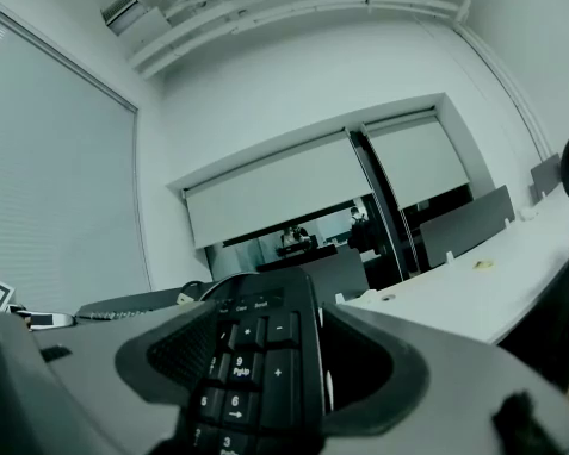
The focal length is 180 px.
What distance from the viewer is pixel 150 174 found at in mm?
781

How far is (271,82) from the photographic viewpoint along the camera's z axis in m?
0.669

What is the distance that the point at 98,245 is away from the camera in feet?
1.828

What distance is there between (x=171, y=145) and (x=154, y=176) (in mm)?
188

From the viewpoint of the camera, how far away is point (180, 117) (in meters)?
0.745

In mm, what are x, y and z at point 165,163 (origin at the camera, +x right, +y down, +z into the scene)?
(-605, -323, 768)

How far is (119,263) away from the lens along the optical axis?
0.637 metres

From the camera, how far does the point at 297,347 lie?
9.1 cm

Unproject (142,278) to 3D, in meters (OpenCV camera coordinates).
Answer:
(-0.700, 0.267, 0.731)

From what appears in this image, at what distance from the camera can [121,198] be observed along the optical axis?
0.713m

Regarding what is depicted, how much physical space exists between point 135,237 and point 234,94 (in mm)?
876

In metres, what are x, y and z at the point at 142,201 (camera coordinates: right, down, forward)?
(-0.746, -0.127, 0.777)

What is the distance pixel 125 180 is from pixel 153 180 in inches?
7.28

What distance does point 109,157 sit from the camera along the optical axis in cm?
66.4

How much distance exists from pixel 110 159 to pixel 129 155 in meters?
0.135

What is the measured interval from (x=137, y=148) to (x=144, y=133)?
99mm

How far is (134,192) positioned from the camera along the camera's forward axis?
796mm
